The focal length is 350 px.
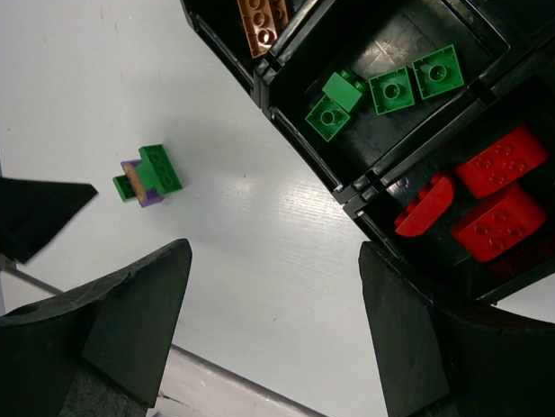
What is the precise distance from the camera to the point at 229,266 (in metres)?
0.447

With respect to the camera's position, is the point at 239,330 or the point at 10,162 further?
the point at 10,162

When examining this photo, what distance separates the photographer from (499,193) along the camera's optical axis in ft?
0.896

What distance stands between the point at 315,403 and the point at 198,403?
0.203 m

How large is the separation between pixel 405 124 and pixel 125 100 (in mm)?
348

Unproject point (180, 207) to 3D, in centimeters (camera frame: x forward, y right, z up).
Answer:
(45.9, -12.5, 0.1)

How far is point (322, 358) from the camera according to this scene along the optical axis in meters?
0.419

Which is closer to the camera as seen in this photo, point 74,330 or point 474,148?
point 74,330

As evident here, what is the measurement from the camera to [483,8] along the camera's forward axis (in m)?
0.202

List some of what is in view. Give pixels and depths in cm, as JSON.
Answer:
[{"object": "tray", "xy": [301, 143], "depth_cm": 32.3}, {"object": "orange brick", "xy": [262, 17], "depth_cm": 32.6}]

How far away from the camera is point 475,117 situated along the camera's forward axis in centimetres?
21.8

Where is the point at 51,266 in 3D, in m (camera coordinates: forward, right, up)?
(0.635, -0.402, -0.103)

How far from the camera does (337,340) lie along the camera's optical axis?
15.88 inches

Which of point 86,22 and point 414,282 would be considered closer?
point 414,282

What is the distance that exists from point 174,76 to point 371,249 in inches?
14.22

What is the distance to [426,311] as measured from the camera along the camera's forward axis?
7.6 cm

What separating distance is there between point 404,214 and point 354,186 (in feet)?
0.232

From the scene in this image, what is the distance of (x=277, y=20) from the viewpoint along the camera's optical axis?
1.058 ft
